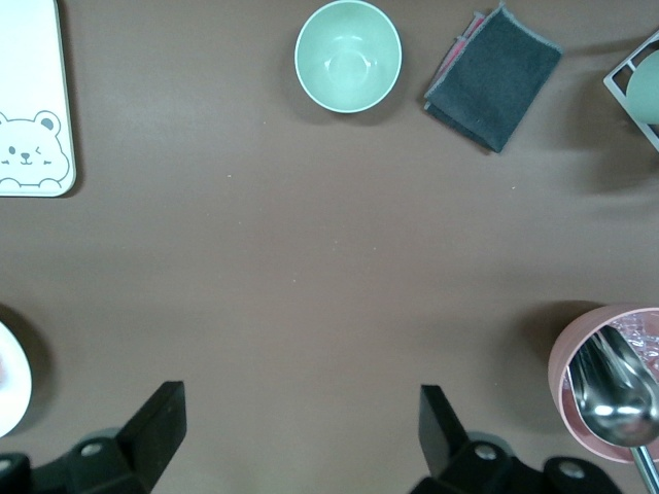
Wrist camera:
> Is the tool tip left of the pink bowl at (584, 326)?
Yes
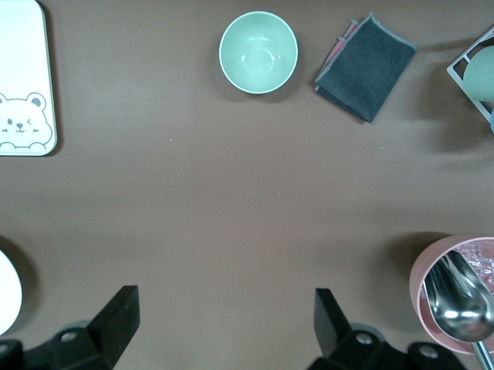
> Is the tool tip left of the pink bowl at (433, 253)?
Yes
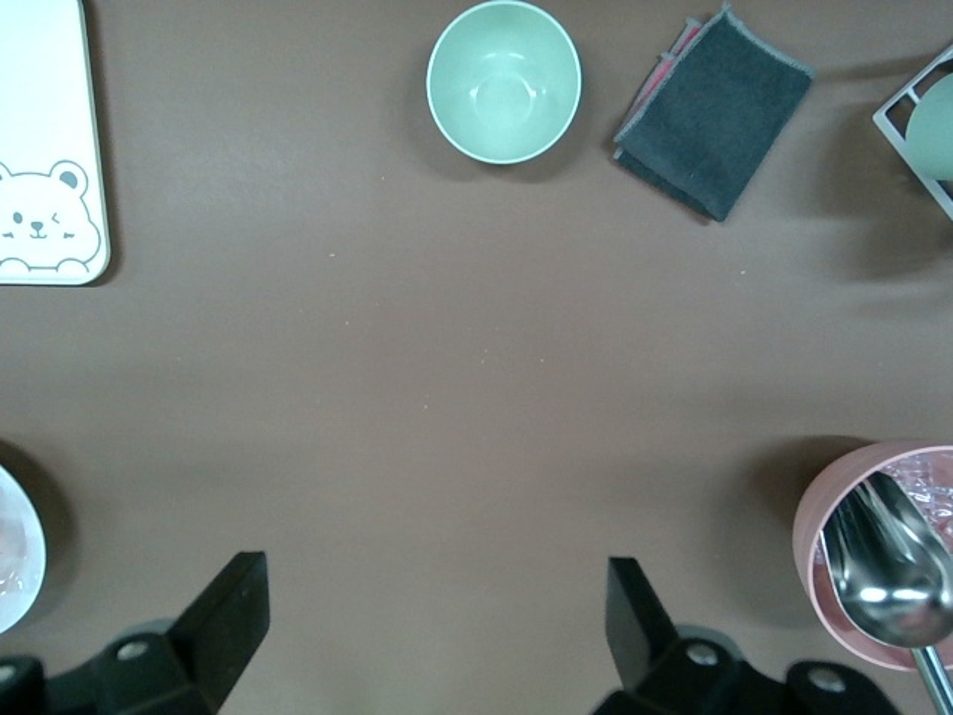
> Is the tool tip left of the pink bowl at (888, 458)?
Yes
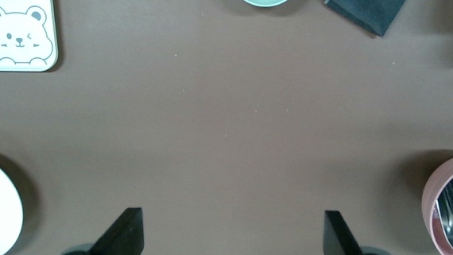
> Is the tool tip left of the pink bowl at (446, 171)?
Yes
